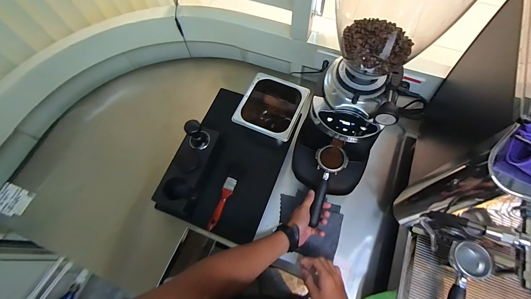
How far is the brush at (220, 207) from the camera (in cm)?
74.8
